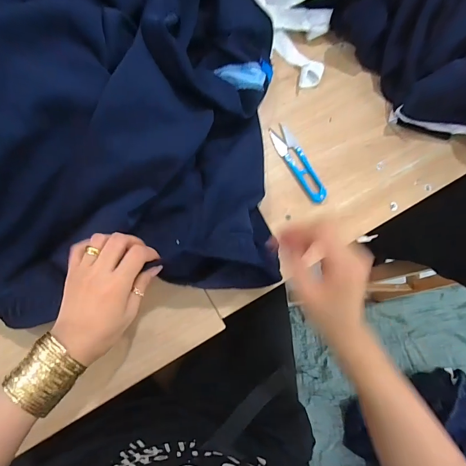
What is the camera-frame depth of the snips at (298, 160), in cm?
43.8
